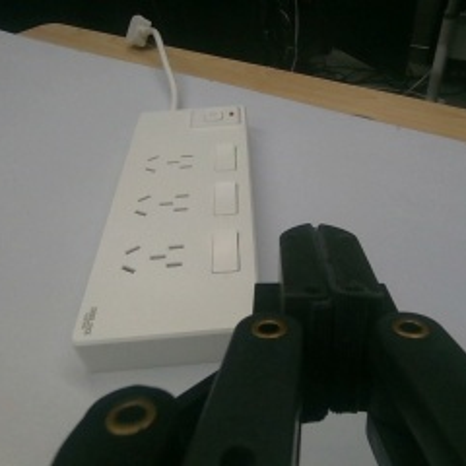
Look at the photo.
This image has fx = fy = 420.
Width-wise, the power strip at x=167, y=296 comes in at eight centimetres.
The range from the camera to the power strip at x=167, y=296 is twenty centimetres.
